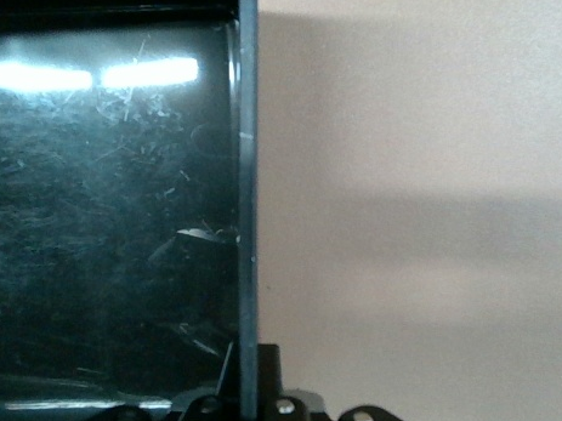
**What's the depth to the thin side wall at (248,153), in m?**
0.100 m

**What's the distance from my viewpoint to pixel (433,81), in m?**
0.192 m

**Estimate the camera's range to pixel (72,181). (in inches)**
7.9 in

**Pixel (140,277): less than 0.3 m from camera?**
yes

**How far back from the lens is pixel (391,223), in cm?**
20.1 cm

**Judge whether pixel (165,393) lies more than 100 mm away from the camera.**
yes

